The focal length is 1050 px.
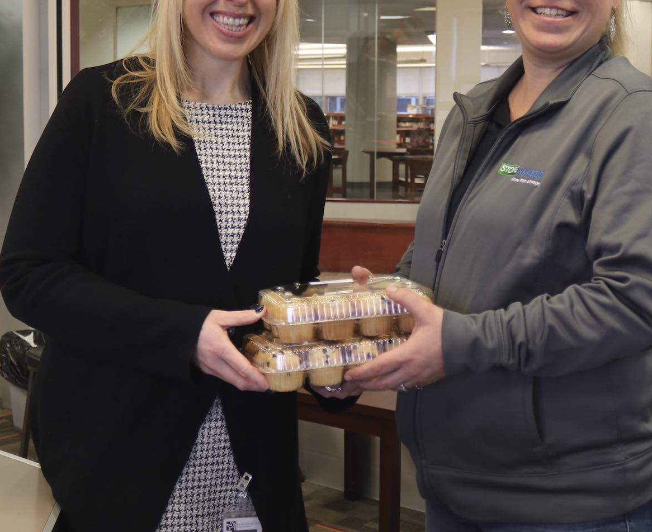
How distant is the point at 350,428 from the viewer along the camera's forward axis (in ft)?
12.2

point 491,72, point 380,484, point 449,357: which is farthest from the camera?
point 491,72

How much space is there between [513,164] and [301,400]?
2348mm

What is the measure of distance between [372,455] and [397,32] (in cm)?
194

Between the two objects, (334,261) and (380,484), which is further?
(334,261)

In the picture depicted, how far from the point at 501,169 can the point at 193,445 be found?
64cm

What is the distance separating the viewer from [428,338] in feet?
4.82

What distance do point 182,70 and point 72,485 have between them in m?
0.68

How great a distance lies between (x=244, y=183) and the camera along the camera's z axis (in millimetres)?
1735

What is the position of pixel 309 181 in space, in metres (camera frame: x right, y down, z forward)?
(-0.03, -0.15, 1.82)

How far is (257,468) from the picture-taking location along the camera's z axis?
5.59 feet

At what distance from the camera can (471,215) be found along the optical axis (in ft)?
5.22

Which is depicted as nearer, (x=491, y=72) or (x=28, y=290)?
(x=28, y=290)

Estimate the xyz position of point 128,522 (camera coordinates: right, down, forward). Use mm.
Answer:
(-302, 394, 1635)

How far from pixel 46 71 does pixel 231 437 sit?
15.1 feet

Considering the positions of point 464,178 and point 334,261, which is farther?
point 334,261

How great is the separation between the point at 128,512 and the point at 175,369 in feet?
0.86

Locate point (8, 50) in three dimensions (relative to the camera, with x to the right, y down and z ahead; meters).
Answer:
(-1.73, -1.18, 5.81)

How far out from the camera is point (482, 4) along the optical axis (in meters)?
4.42

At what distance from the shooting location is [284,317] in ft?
5.09

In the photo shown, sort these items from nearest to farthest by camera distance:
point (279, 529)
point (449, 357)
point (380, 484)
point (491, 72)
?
point (449, 357) < point (279, 529) < point (380, 484) < point (491, 72)

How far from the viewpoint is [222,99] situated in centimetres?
178

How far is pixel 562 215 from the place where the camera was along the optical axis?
1463 mm
